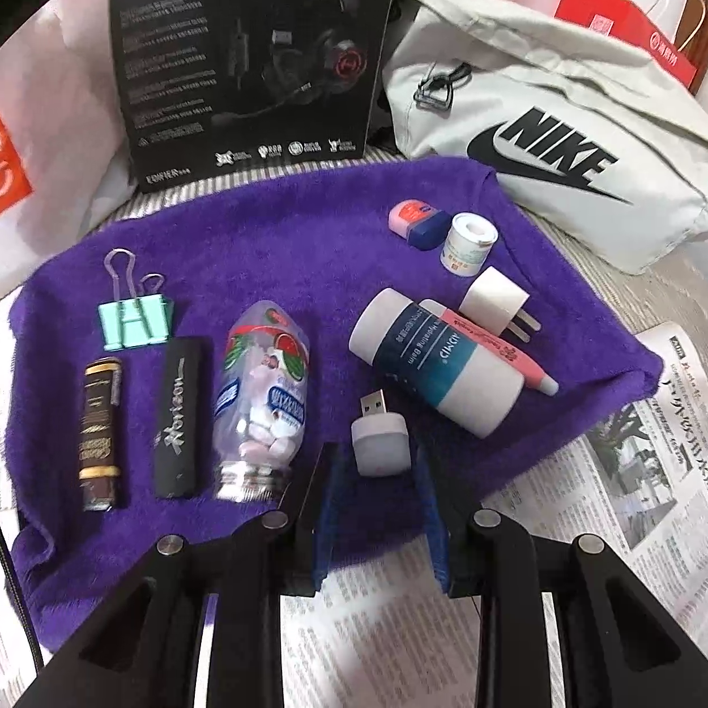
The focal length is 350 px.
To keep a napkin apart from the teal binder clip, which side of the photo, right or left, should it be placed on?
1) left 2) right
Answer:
2) right
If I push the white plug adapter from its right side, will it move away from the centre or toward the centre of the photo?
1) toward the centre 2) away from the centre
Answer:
1) toward the centre
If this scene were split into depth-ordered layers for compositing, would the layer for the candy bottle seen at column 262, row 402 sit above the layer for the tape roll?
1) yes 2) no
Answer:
1) yes
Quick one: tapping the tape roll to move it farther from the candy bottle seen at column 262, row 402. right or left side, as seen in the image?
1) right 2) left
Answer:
2) left
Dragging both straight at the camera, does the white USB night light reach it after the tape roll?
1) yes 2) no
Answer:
2) no
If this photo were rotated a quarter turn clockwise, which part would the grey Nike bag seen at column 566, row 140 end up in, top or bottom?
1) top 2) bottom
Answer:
2) bottom
